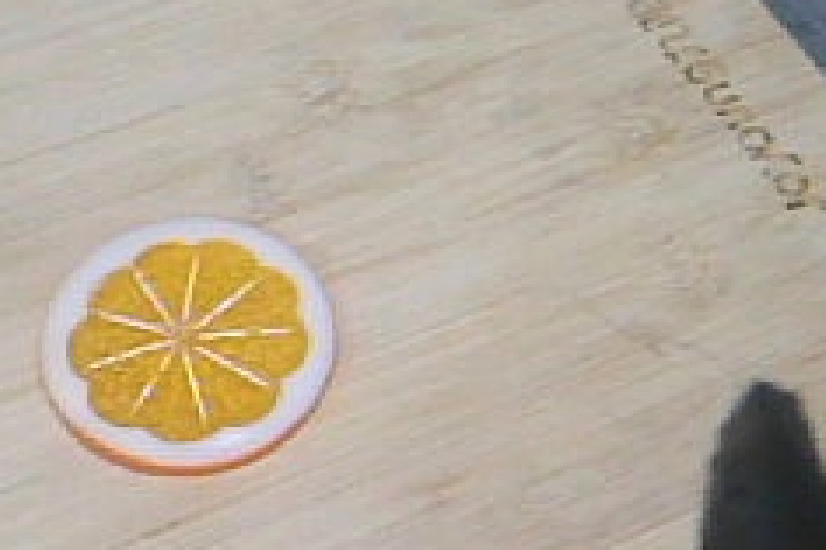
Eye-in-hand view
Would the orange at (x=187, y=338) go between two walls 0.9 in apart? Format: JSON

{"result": false}

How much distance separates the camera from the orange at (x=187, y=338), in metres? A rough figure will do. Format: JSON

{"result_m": 0.33}

